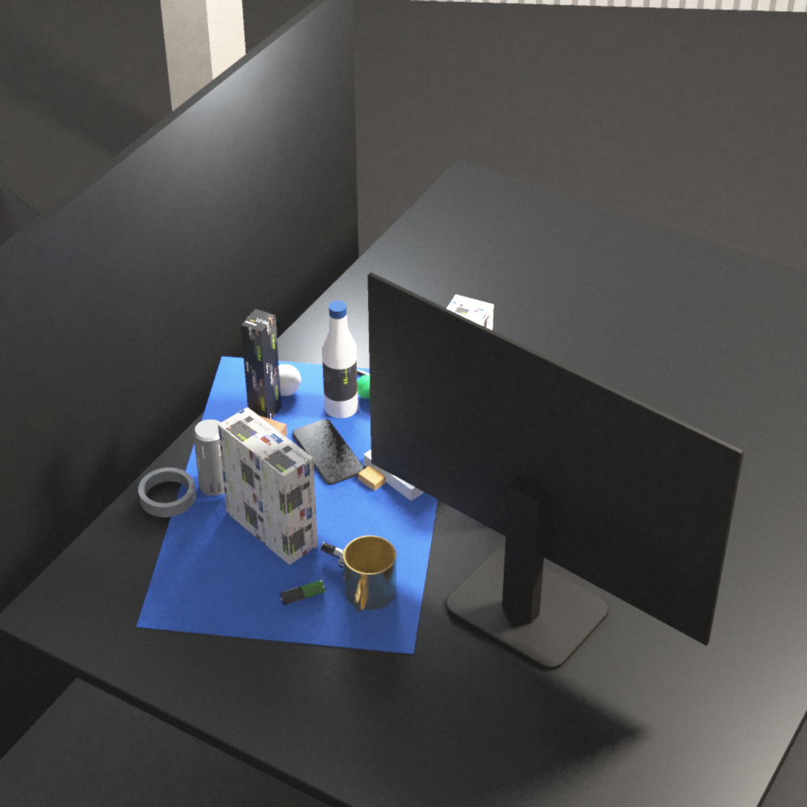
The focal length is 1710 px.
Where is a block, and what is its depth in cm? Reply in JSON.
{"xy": [372, 478], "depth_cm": 289.7}
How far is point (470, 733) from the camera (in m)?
2.521
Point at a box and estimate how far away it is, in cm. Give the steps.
Location: (261, 364)
Edge pixels: (244, 365), (278, 363)
Span in the image = sqrt((278 - 244)^2 + (365 - 363)^2) = 34 px
Real span ≈ 6.0 cm
Distance from the camera = focal length * real span / span in the image = 1710 * 6.0 / 34 = 301.8 cm
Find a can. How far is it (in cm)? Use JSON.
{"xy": [208, 457], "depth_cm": 282.4}
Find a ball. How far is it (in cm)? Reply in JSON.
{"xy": [289, 380], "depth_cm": 303.9}
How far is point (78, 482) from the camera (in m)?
3.271
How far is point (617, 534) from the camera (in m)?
2.455
